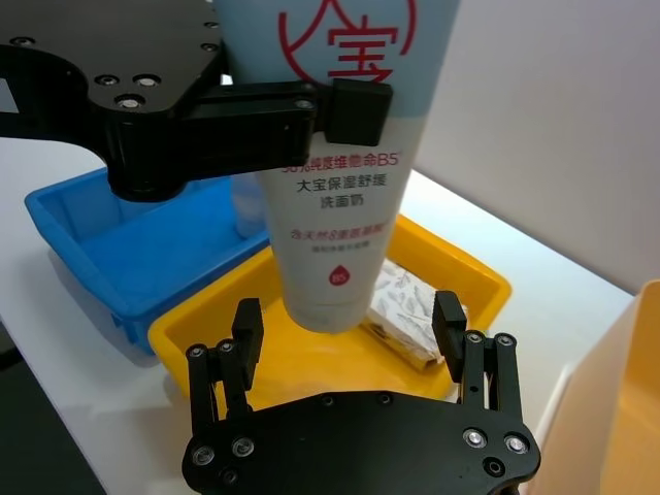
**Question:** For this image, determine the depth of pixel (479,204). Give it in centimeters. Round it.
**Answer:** about 55 centimeters

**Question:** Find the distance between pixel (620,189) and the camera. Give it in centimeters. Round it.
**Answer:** about 42 centimeters

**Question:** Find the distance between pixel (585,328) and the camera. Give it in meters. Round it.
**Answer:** about 0.41 meters

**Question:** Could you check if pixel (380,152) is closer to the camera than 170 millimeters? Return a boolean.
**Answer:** true

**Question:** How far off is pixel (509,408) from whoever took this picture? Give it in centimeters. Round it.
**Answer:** about 11 centimeters

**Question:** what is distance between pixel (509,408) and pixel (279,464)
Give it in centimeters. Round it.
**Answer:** about 6 centimeters

